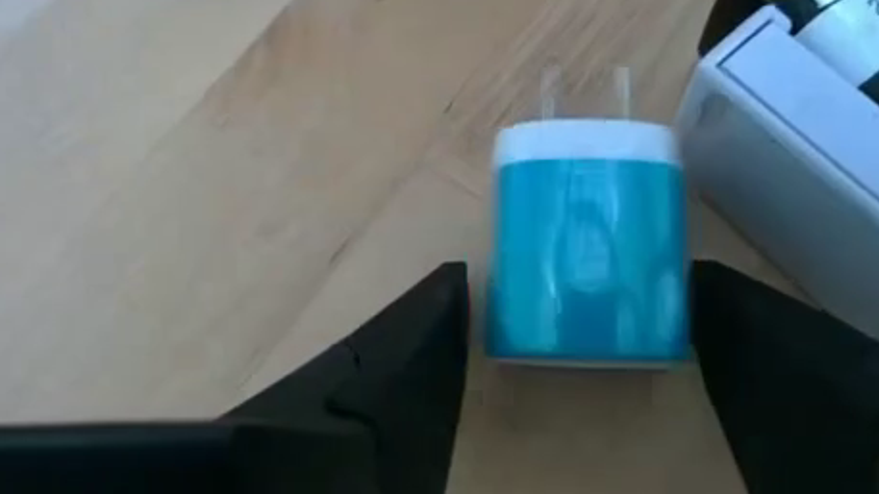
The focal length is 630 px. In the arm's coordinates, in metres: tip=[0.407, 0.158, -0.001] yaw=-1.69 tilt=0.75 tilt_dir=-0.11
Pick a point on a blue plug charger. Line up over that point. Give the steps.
Blue plug charger: pixel (585, 254)
Spot straight below the gripper: (576, 282)
Gap right in the picture ~ -0.001 m
Gap up in the picture ~ -0.002 m
Picture right, in the arm's axes = (cos(yaw), sin(yaw)) = (cos(-1.69), sin(-1.69)) = (-0.119, -0.993)
Picture up, in the arm's axes = (-sin(yaw), cos(yaw)) = (0.993, -0.119)
Move = gap right * picture right + gap up * picture up = -0.001 * (-0.119, -0.993) + (-0.002) * (0.993, -0.119) = (-0.002, 0.001) m
Target = tip + move = (0.407, 0.158) + (-0.002, 0.001) = (0.405, 0.159) m
Length of the move = sqrt((-0.002)**2 + 0.001**2) = 0.002 m
Lined up to begin with (within 0.02 m)? 0.002 < 0.02, so yes
